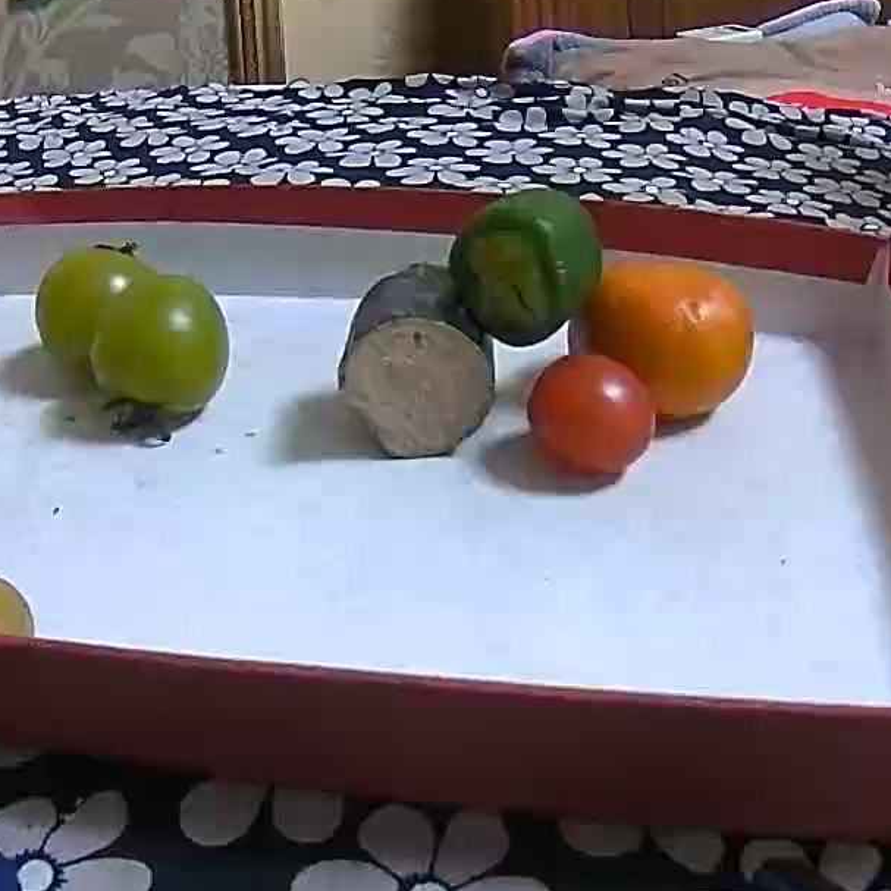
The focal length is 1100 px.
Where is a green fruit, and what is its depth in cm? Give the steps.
Pixel: (159, 353)
Opposite edges: (145, 405), (183, 278)
Size in pixels = sqrt((183 - 145)**2 + (405 - 278)**2) = 133 px
Physical size ~ 3.2 cm
Depth = focal length * physical size / size in pixels = 1100 * 3.2 / 133 = 26.5 cm
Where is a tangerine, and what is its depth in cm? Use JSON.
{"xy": [664, 320], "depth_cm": 23.7}
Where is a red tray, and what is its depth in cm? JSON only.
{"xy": [827, 618], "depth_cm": 20.1}
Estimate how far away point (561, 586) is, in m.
0.210
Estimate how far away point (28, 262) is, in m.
0.324
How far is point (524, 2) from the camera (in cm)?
109.0
